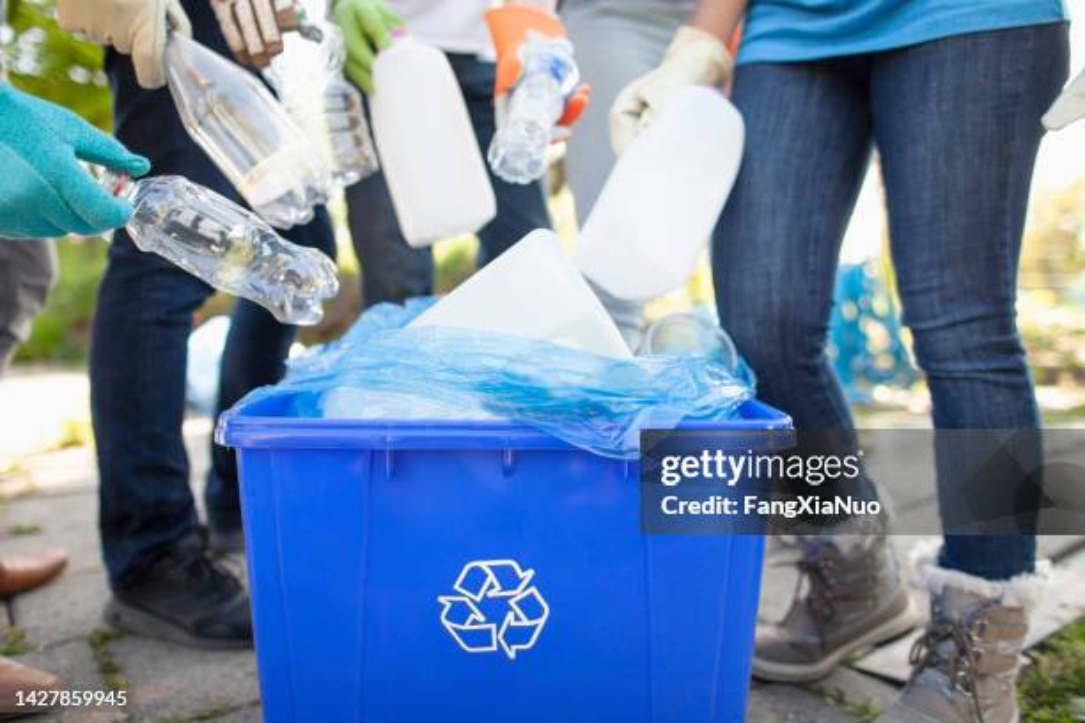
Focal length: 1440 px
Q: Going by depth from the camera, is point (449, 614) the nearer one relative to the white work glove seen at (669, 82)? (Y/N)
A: Y
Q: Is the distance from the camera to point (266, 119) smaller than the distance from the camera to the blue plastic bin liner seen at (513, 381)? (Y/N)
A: N
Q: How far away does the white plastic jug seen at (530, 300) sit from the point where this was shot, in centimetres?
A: Approximately 121.8 cm.
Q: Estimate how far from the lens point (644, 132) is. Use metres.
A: Estimated at 1.360 m.
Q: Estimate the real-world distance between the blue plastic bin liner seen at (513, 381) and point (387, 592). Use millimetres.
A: About 192 mm.
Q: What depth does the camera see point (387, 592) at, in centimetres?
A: The depth is 113.0 cm.
